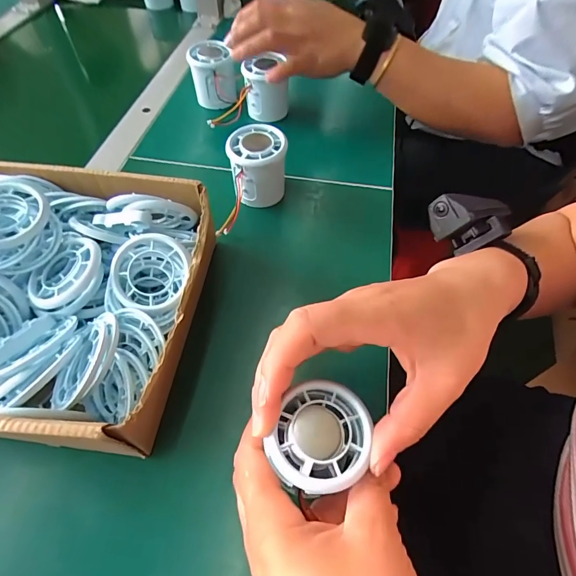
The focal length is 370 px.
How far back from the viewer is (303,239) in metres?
0.367

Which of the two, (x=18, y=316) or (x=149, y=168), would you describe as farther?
(x=149, y=168)

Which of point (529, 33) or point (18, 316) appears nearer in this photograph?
point (18, 316)

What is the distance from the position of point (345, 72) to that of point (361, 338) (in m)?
0.367

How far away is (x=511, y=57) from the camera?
40.8 cm

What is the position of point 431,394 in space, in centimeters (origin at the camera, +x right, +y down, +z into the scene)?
(7.3, 5.4, 18.9)

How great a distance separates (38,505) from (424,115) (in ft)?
1.754

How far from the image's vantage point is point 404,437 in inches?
7.34

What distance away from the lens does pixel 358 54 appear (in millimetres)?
420

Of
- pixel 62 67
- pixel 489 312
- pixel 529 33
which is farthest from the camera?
pixel 62 67

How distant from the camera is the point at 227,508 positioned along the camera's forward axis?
234 mm

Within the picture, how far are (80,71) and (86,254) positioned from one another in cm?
76.4

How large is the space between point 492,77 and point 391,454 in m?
0.448

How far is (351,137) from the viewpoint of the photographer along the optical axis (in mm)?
497

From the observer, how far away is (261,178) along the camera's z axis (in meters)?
0.346

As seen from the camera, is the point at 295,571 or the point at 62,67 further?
the point at 62,67

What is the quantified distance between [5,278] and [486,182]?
0.698 meters

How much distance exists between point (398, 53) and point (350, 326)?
374 millimetres

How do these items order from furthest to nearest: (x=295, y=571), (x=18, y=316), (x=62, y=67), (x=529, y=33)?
(x=62, y=67) → (x=529, y=33) → (x=18, y=316) → (x=295, y=571)

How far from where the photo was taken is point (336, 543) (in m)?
0.162

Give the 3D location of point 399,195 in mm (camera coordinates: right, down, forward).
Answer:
(203, -169, 674)

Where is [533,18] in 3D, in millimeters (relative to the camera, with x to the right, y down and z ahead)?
(255, -279, 384)

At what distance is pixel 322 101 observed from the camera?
1.536 feet
